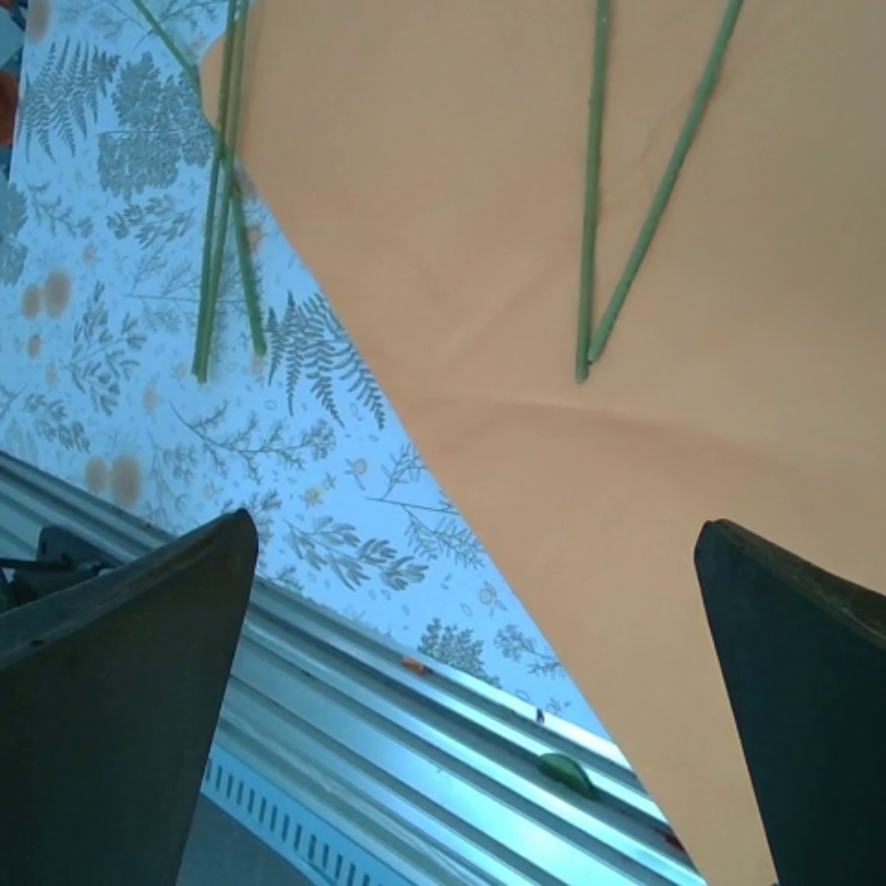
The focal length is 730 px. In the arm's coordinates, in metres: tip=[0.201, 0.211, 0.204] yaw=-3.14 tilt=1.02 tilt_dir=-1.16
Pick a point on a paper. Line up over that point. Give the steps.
Paper: at (833, 370)
Where the gripper would land: (724, 498)
Offset right in the image ≈ 0.043 m
Offset up in the image ≈ 0.052 m
Image right, in the arm's axes = (cos(yaw), sin(yaw)) = (cos(-3.14), sin(-3.14)) = (-1.000, -0.002)
Image up, in the arm's axes = (-sin(yaw), cos(yaw)) = (0.002, -1.000)
Move = offset right × image right + offset up × image up = 0.043 × (-1.000, -0.002) + 0.052 × (0.002, -1.000) = (-0.043, -0.052) m
Goal = tip + move = (0.201, 0.211) + (-0.043, -0.052) = (0.158, 0.159) m
Distance to move = √((-0.043)² + (-0.052)²) = 0.067 m
Lined up already (within 0.02 m)? 0.067 ≥ 0.02, so no
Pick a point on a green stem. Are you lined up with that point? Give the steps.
Green stem: at (696, 109)
Where the gripper would land: (724, 498)
Offset right in the image ≈ -0.009 m
Offset up in the image ≈ 0.168 m
Image right, in the arm's axes = (cos(yaw), sin(yaw)) = (cos(-3.14), sin(-3.14)) = (-1.000, -0.002)
Image up, in the arm's axes = (-sin(yaw), cos(yaw)) = (0.002, -1.000)
Move = offset right × image right + offset up × image up = -0.009 × (-1.000, -0.002) + 0.168 × (0.002, -1.000) = (0.009, -0.168) m
Goal = tip + move = (0.201, 0.211) + (0.009, -0.168) = (0.210, 0.043) m
Distance to move = √(0.009² + (-0.168)²) = 0.168 m
Lined up (within 0.02 m)? 0.168 ≥ 0.02, so no
